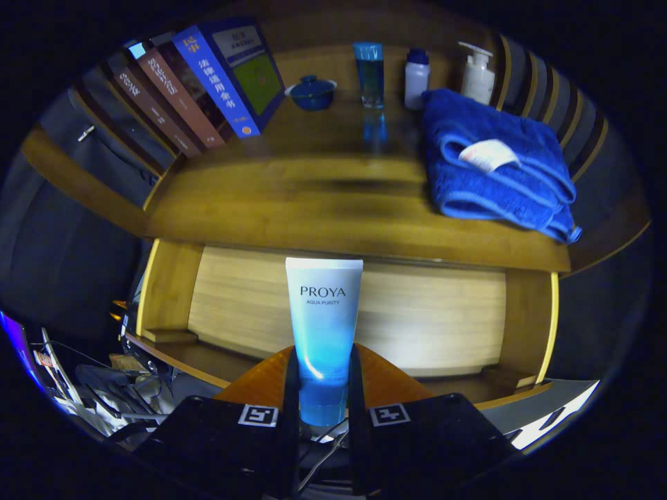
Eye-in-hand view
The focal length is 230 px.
Query: Tell me how far into the scene the tabletop at x=321, y=201 sits, measured from the camera.
Result: 21.6 cm
Query: Which is at a greater distance from the camera, the tube at x=322, y=326 or the open drawer at x=432, y=319?
Result: the open drawer
Query: Please report the distance between the lens and the towel at x=495, y=167.
Result: 12.8 cm
Query: Camera distance of the surface at x=367, y=338?
Result: 26.8 cm
Query: Could you tell me how far apart the towel at x=495, y=167 and the tube at x=322, y=326 really are?
Result: 17.4 cm
Query: More than 5 cm between the camera and the surface at x=326, y=338? Reply YES or NO.
Result: YES
Query: Does the camera see the surface at x=490, y=214 from a shorter distance than the surface at x=521, y=278? Reply YES or NO.
Result: YES
Query: Need depth of the surface at x=303, y=153 from the camera.
Result: 24.7 cm
